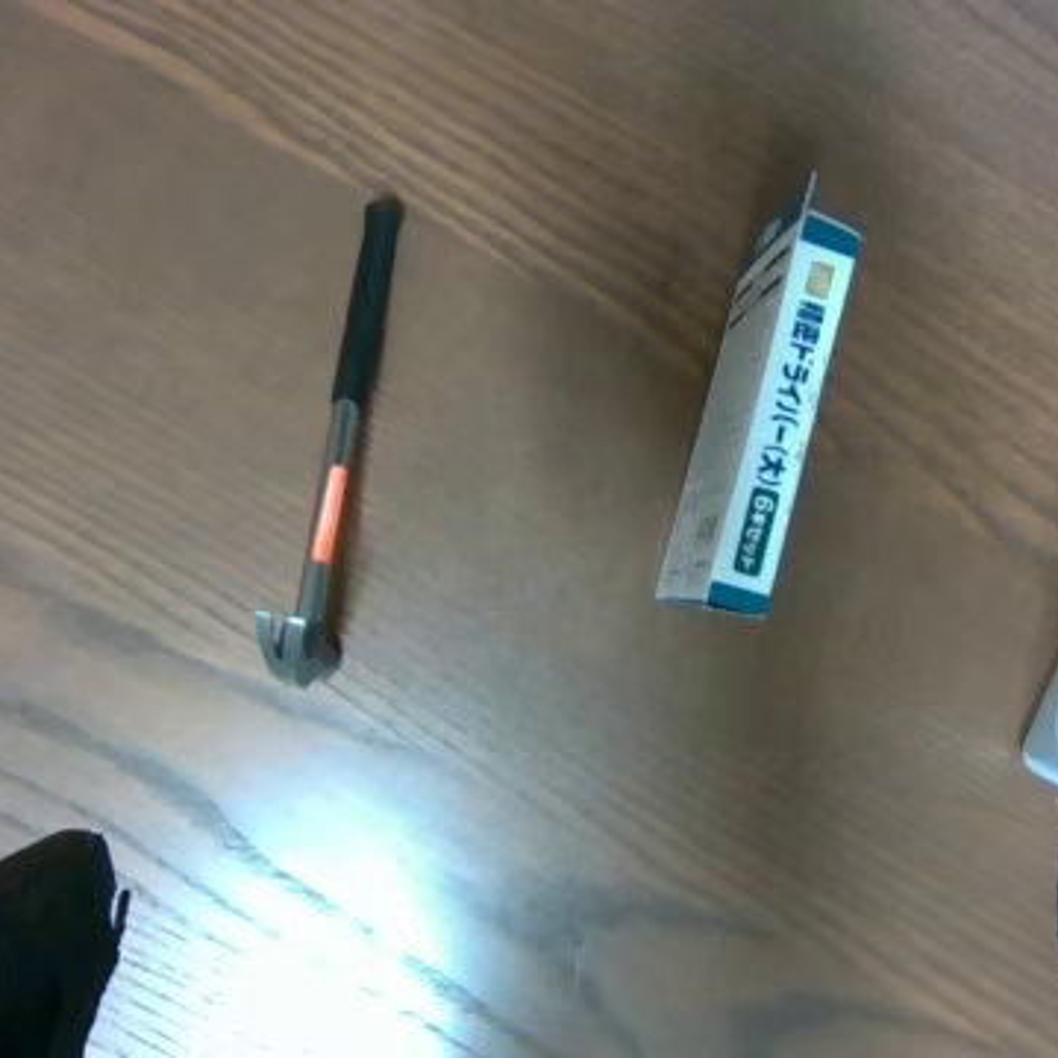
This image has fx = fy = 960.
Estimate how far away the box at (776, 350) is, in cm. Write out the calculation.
Physical size ≈ 13.4 cm
Opposite edges: (710, 606), (813, 211)
Size in the image = √((813 − 710)² + (606 − 211)²) = 408 px
Distance = focal length × physical size / size in the image = 960 × 13.4 / 408 = 31.5 cm
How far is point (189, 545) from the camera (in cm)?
36.1
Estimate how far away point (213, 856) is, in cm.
35.3
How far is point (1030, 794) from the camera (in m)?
0.386
